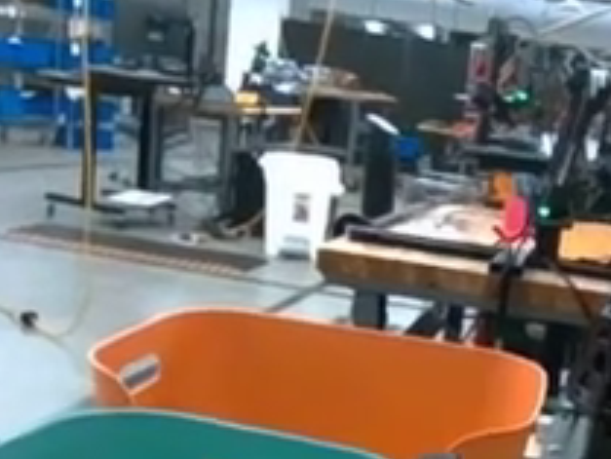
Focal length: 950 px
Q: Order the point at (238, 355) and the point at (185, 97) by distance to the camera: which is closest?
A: the point at (238, 355)
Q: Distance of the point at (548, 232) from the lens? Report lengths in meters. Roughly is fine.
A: 1.8 metres
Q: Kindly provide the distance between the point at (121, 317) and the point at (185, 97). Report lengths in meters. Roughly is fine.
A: 2.1 metres
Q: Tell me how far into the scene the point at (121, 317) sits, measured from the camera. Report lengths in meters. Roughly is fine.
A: 4.1 metres
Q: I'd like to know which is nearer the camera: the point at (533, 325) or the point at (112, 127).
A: the point at (533, 325)
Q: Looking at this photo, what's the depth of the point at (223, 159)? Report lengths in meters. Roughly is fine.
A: 5.8 metres
